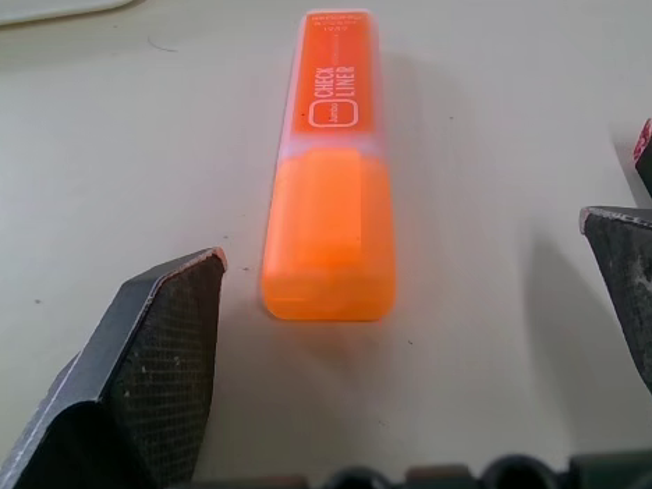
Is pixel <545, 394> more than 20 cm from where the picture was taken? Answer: no
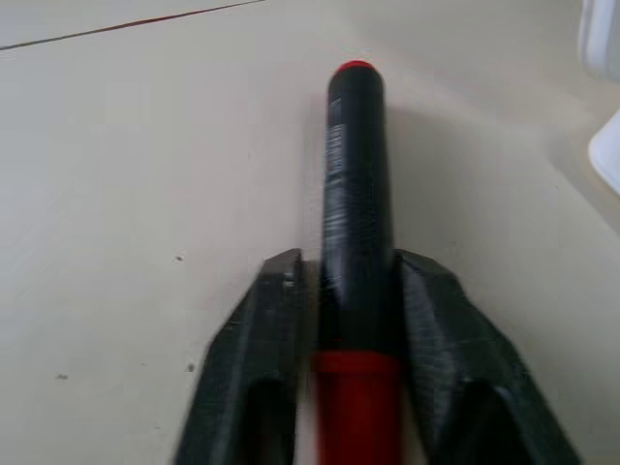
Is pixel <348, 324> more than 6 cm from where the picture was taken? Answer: yes
